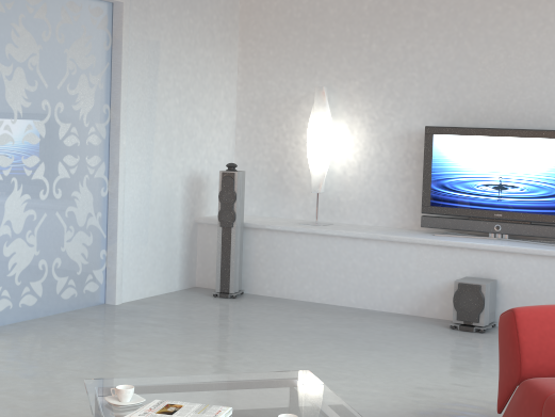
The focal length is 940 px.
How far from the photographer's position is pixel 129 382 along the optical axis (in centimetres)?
442

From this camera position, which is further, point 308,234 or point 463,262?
point 308,234

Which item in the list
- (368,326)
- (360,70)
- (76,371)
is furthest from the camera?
(360,70)

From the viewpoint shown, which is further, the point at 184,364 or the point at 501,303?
the point at 501,303

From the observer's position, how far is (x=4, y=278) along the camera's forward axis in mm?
6902

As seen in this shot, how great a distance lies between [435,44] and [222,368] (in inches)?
148

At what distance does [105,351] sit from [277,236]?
2.54 metres

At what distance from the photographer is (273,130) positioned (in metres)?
9.06

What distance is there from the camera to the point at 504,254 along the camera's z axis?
740cm

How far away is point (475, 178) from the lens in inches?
309

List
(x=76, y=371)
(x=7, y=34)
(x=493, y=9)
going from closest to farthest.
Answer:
(x=76, y=371), (x=7, y=34), (x=493, y=9)

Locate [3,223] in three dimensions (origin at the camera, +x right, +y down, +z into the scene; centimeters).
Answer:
(-196, 11, 685)

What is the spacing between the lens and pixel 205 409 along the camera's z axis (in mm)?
3930

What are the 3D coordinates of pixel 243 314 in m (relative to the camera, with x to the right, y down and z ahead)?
(-0.27, 0.85, 7.64)

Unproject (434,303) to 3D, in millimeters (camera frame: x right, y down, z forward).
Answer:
(1281, 774, 7711)

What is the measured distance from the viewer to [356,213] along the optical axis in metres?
8.68

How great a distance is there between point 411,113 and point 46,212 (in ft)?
10.8

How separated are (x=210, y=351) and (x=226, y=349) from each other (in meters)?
0.13

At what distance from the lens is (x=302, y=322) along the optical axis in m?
7.37

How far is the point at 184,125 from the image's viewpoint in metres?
8.54

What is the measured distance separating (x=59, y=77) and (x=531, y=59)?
383 cm

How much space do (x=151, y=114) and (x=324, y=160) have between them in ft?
5.17

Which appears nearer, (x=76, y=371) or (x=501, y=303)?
(x=76, y=371)
